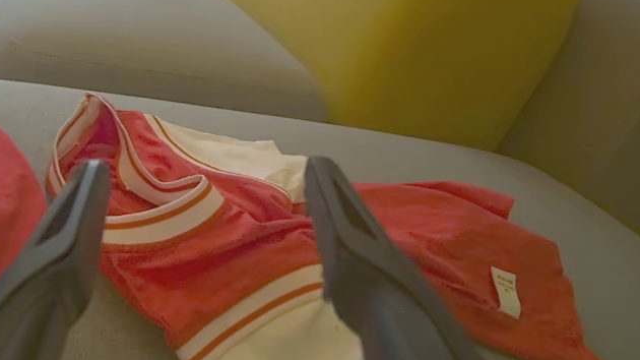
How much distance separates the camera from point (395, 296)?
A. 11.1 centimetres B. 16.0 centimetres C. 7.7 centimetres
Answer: C
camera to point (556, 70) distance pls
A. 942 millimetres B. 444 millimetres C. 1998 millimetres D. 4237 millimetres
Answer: A
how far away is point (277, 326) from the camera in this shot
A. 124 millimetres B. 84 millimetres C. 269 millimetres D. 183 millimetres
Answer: C
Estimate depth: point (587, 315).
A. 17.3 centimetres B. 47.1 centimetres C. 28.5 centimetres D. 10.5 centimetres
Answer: B
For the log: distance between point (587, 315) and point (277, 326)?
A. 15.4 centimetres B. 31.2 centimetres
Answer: B
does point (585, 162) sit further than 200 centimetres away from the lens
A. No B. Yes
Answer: A
